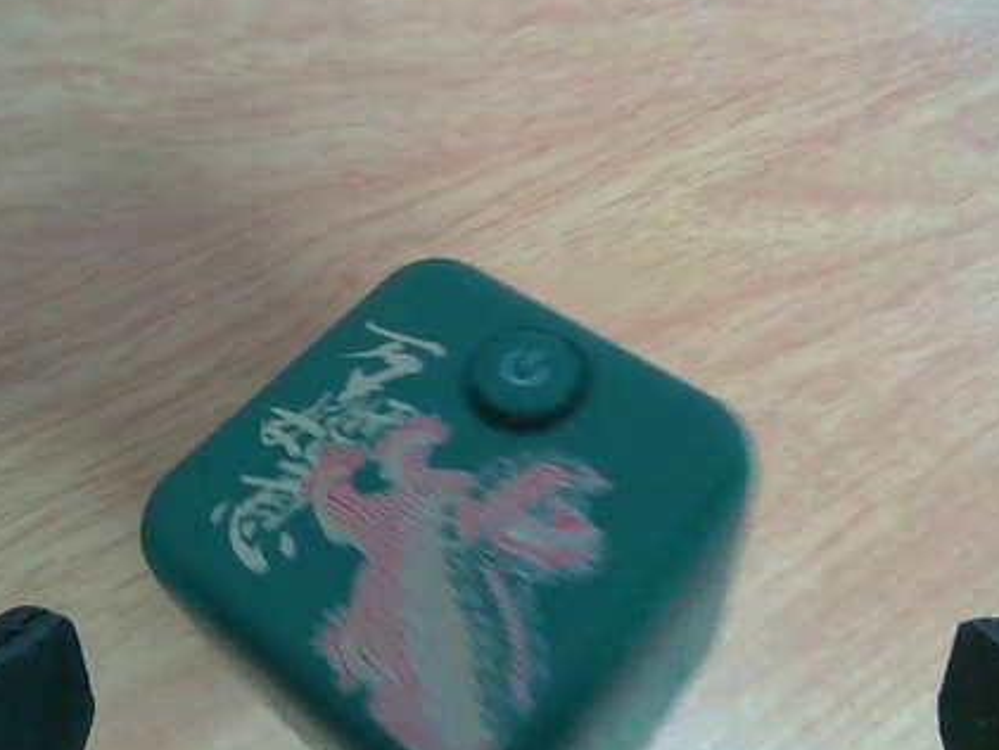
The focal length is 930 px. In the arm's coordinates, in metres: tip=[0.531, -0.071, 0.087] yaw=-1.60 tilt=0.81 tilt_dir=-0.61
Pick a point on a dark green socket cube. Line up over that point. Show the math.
Dark green socket cube: at (461, 530)
Going straight down, the gripper lands at: (515, 663)
Gap right in the picture ≈ -0.004 m
Gap up in the picture ≈ 0.013 m
Picture right, in the arm's axes = (cos(yaw), sin(yaw)) = (cos(-1.60), sin(-1.60)) = (-0.029, -1.000)
Picture up, in the arm's axes = (-sin(yaw), cos(yaw)) = (1.000, -0.029)
Move = gap right × picture right + gap up × picture up = -0.004 × (-0.029, -1.000) + 0.013 × (1.000, -0.029) = (0.013, 0.004) m
Goal = tip + move = (0.531, -0.071) + (0.013, 0.004) = (0.544, -0.067) m
Length of the move = √(0.013² + 0.004²) = 0.014 m
Lined up already (within 0.02 m)? 0.014 < 0.02, so yes
